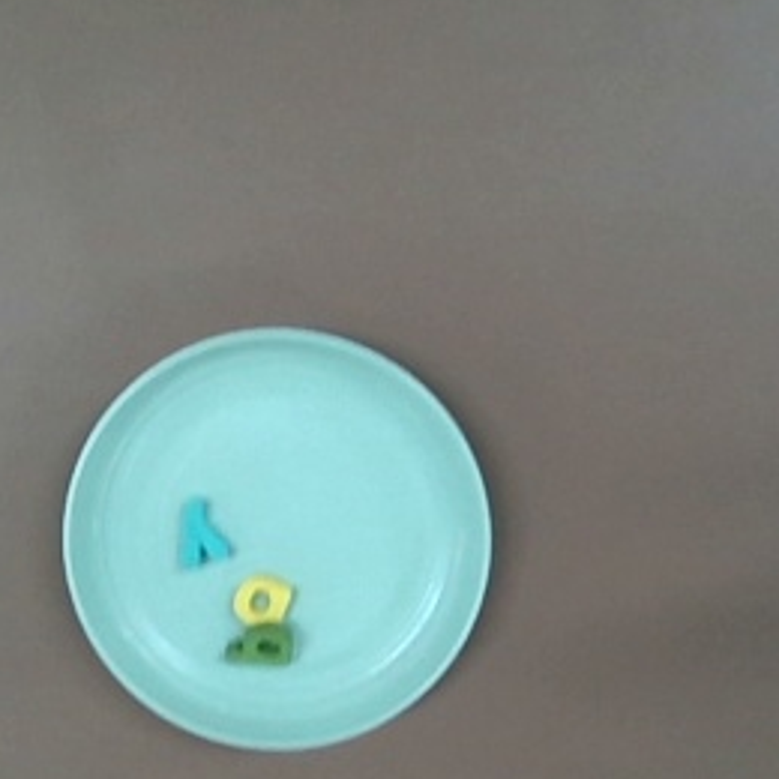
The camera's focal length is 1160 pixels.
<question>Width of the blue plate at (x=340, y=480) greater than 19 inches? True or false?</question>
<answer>False.</answer>
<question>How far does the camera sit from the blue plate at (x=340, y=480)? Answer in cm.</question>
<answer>55.2 centimetres.</answer>
